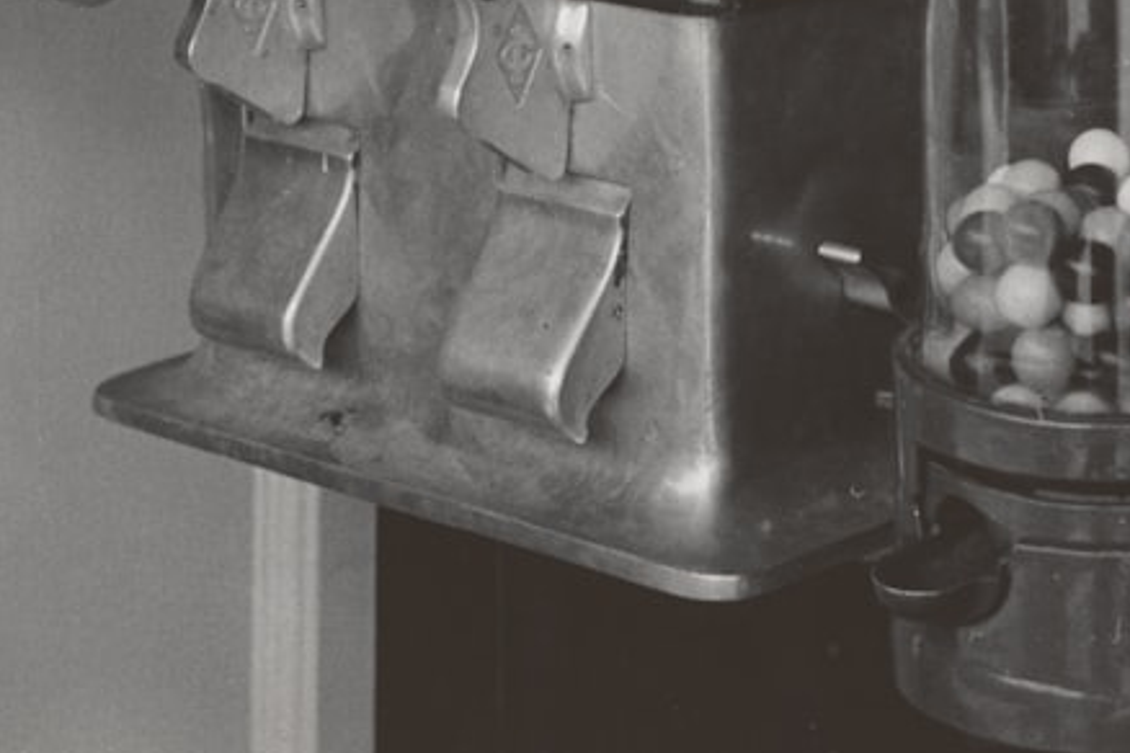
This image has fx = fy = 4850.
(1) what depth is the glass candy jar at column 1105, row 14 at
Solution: Around 53.7 inches.
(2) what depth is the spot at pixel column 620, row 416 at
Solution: Around 54.1 inches.
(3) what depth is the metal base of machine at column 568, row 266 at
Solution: Around 54.0 inches.
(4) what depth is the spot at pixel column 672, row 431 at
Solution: Around 53.7 inches.
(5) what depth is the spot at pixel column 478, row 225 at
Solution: Around 55.7 inches.
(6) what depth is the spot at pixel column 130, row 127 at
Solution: Around 69.0 inches.
